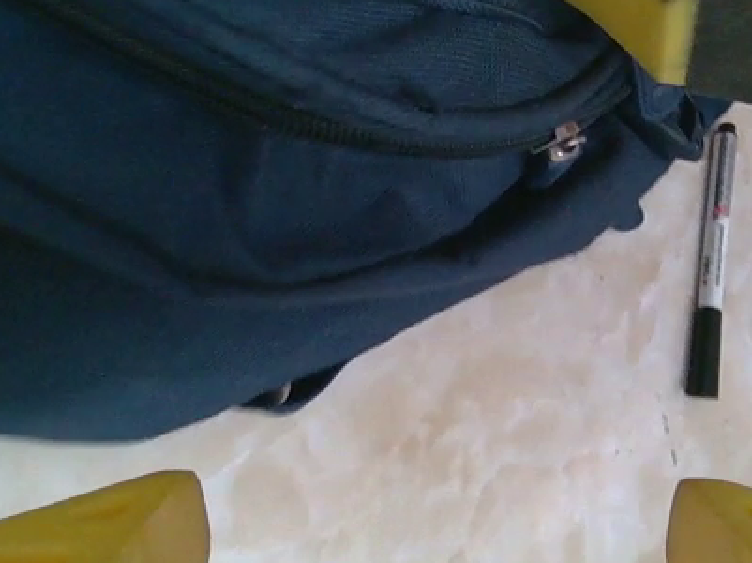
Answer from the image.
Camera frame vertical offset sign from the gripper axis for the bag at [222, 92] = up
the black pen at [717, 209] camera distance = 34.7 centimetres
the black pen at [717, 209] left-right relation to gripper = right
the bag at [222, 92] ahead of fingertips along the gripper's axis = 5.1 centimetres
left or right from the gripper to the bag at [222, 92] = left
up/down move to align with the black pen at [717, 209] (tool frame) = down: 6.6 centimetres
